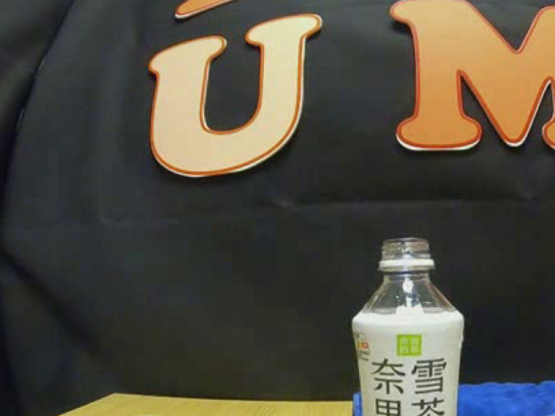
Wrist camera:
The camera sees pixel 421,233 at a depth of 42.3cm.
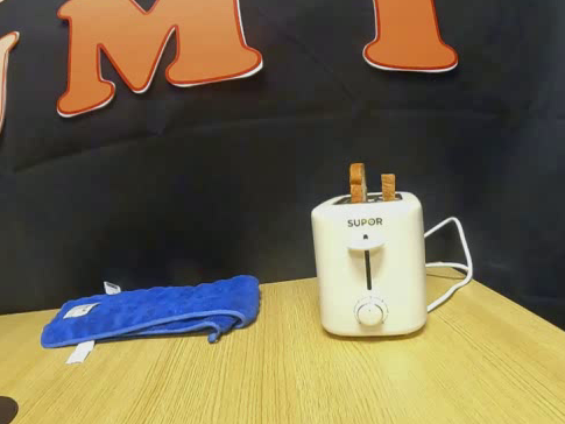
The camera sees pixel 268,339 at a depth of 43.6cm.
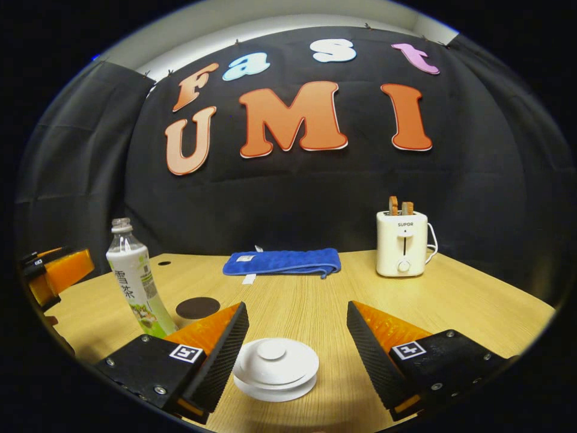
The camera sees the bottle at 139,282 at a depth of 16.1cm.
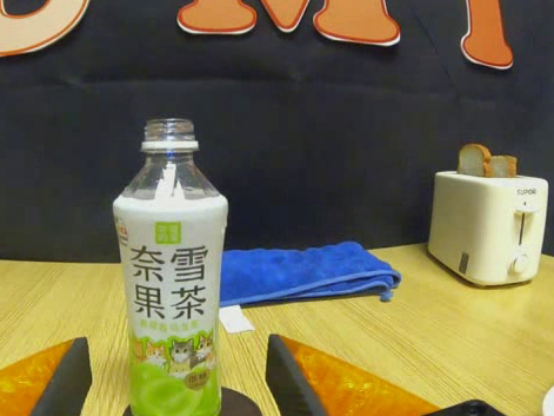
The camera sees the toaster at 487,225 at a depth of 35.9cm.
